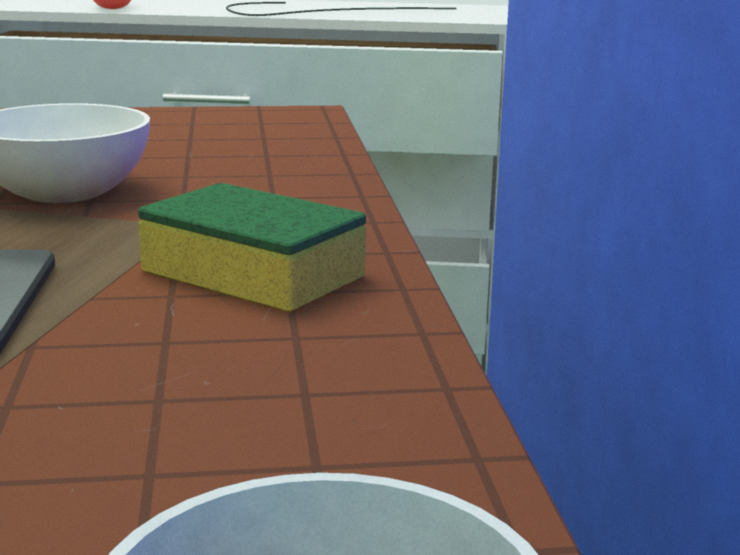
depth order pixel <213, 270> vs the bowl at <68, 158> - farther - The bowl at <68, 158>
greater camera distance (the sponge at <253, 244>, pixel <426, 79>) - Pixel <426, 79>
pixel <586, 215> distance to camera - 0.826 m
